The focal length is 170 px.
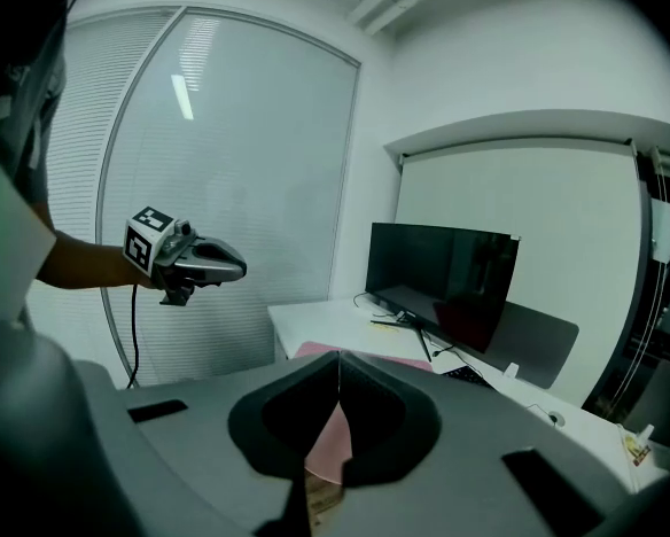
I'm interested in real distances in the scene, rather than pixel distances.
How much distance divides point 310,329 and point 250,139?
870 millimetres

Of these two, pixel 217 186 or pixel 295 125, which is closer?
pixel 217 186

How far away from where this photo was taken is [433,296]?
58.4cm

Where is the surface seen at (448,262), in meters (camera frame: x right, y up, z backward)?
(0.384, 0.022, -0.527)

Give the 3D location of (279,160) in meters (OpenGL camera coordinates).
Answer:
(-0.263, 0.506, -0.723)

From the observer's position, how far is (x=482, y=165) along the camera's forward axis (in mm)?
632

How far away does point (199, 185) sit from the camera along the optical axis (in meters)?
0.58

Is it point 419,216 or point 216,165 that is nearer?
point 216,165

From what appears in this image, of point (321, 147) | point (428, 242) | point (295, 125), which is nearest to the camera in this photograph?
point (428, 242)

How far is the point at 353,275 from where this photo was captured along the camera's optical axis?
1.09 meters

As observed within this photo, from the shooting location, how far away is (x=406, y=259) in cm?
68.6

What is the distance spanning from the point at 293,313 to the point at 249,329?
0.26m

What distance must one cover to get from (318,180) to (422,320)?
81.8cm

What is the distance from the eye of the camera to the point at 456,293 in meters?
0.51

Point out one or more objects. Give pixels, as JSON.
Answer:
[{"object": "mat", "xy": [330, 441]}]

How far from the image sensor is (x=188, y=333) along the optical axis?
0.66m

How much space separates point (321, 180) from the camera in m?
0.85

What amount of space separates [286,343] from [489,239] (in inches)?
28.87
